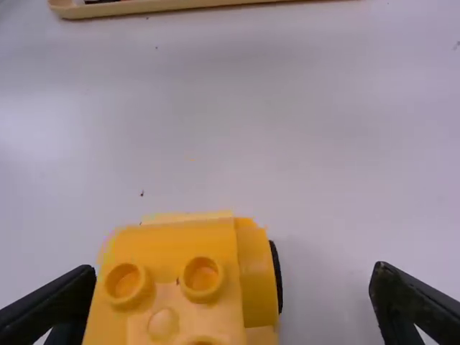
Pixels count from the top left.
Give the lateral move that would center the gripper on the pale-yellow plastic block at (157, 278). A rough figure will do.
Left by 2cm
